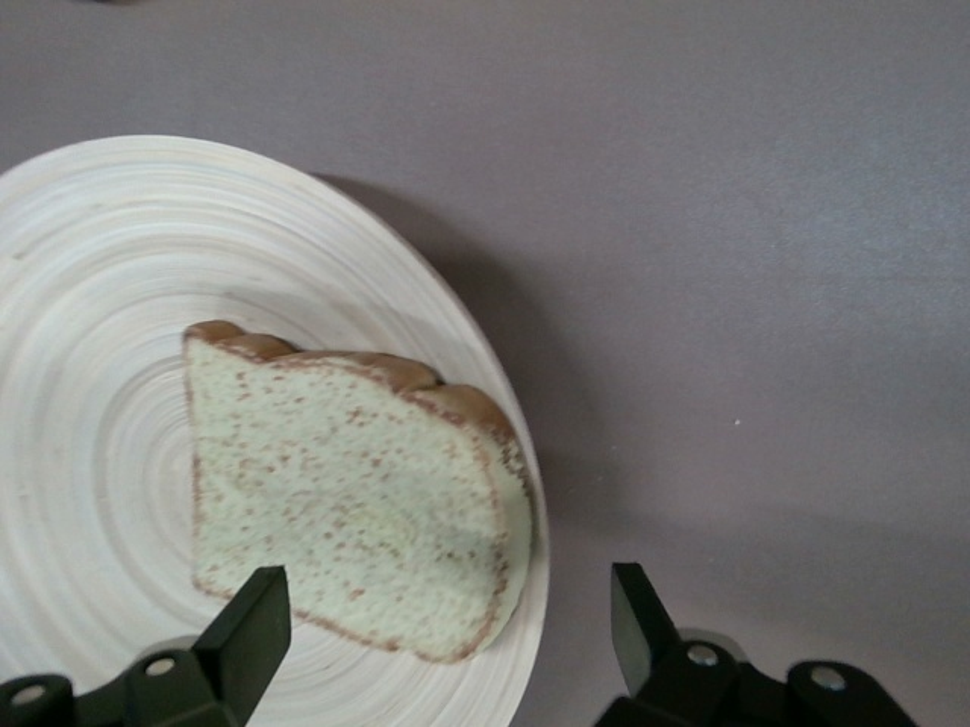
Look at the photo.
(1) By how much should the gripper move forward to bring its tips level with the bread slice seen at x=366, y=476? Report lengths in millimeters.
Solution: approximately 47 mm
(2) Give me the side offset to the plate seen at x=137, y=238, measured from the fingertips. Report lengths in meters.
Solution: left 0.123 m
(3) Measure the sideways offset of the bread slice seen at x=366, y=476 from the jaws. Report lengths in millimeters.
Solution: left 32 mm
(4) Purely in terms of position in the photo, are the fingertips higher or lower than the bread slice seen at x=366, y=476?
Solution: lower
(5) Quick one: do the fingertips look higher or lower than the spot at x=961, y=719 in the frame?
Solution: higher
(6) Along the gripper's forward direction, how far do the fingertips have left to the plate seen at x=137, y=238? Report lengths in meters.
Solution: approximately 0.072 m
